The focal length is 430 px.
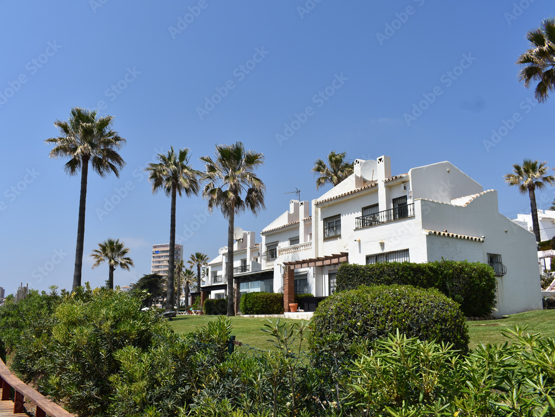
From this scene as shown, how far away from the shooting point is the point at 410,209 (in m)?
21.6

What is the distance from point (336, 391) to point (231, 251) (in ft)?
88.8

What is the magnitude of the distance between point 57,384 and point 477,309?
56.9 feet

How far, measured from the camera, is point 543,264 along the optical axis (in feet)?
144

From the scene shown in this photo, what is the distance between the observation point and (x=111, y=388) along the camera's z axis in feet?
19.9

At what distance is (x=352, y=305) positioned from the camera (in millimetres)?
6302

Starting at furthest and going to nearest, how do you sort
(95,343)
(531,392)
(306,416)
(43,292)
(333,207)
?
1. (333,207)
2. (43,292)
3. (95,343)
4. (306,416)
5. (531,392)

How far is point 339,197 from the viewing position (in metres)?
27.4

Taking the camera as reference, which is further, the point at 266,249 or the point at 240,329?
the point at 266,249

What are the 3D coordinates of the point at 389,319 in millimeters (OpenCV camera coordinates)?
(1535, 1528, 5999)

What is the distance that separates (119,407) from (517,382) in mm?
4143

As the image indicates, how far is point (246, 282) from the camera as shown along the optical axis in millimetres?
36484

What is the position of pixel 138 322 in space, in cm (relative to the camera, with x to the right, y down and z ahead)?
(-199, 164, 617)

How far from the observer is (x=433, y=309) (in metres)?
6.11

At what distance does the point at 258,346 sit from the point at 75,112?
71.3 ft

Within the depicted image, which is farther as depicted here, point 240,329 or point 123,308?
point 240,329

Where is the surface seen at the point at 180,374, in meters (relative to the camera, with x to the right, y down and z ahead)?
(-1.03, 1.76, 4.57)

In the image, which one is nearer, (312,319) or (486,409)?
(486,409)

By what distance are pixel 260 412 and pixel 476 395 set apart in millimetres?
1837

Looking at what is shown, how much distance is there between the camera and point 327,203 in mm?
28716

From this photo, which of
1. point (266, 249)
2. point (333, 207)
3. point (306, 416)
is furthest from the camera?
point (266, 249)

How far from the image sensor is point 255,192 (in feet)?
107

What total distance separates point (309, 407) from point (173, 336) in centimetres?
199
